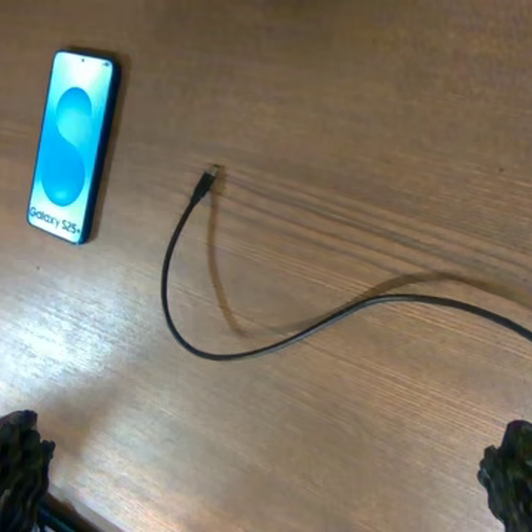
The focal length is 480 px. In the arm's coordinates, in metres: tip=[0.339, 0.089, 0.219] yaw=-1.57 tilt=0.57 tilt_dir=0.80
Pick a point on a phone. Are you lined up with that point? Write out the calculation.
Phone: pixel (86, 73)
Spot straight below the gripper: (426, 306)
Gap right in the image: about -0.280 m
Gap up in the image: about 0.184 m
Image right, in the arm's axes = (cos(yaw), sin(yaw)) = (cos(-1.57), sin(-1.57)) = (0.001, -1.000)
Image up, in the arm's axes = (-sin(yaw), cos(yaw)) = (1.000, 0.001)
Move = gap right * image right + gap up * image up = -0.280 * (0.001, -1.000) + 0.184 * (1.000, 0.001) = (0.184, 0.280) m
New position = tip + move = (0.339, 0.089) + (0.184, 0.280) = (0.523, 0.369) m
Distance to move = sqrt(0.184^2 + 0.280^2) = 0.335 m
Lined up (within 0.02 m)? 0.335 >= 0.02, so no
